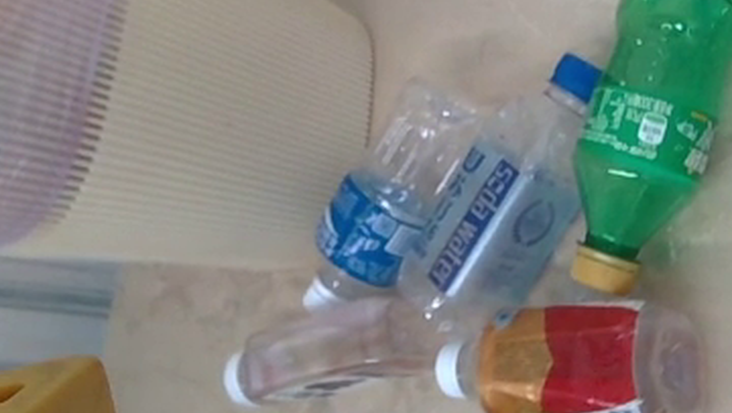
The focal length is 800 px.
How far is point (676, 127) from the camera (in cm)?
36.3
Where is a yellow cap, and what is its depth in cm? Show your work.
Location: (608, 273)
Edges: (575, 262), (633, 281)
Span in pixels = √((633 − 575)² + (281 − 262)²) = 61 px
Physical span ≈ 2.8 cm
Distance from the camera = focal length × physical span ÷ span in pixels = 800 × 2.8 ÷ 61 = 36.7 cm
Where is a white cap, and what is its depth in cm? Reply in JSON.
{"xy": [446, 363], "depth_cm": 42.1}
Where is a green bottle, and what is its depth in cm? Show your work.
Location: (649, 125)
Edges: (588, 110), (708, 146)
Span in pixels = √((708 − 588)² + (146 − 110)²) = 125 px
Physical span ≈ 5.7 cm
Distance from the camera = focal length × physical span ÷ span in pixels = 800 × 5.7 ÷ 125 = 36.5 cm
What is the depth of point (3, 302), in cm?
75.5
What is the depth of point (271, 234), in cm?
52.4
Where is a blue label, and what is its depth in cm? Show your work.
Location: (364, 241)
Edges: (344, 271), (384, 205)
Span in pixels = √((384 − 344)² + (271 − 205)²) = 77 px
Physical span ≈ 4.7 cm
Distance from the camera = focal length × physical span ÷ span in pixels = 800 × 4.7 ÷ 77 = 48.8 cm
